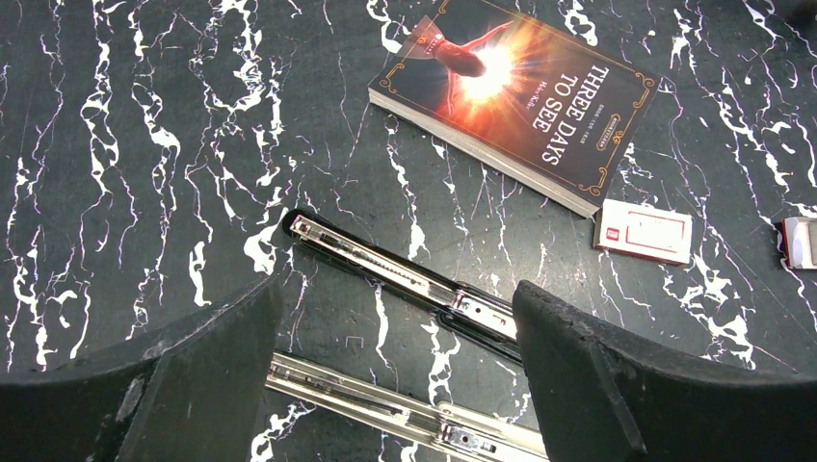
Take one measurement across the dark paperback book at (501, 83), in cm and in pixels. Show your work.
Physical size ≈ 20.7 cm
Edges: (410, 34), (625, 149)
Size in pixels = √((625 - 410)² + (149 - 34)²) = 244 px
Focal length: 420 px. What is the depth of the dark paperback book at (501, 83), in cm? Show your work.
Distance = focal length · physical size / size in pixels = 420 · 20.7 / 244 = 35.6 cm
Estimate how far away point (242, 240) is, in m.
0.339
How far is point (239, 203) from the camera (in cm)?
34.7
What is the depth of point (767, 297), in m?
0.313
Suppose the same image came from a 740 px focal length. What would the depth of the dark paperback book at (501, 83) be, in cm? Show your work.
Distance = focal length · physical size / size in pixels = 740 · 20.7 / 244 = 62.8 cm
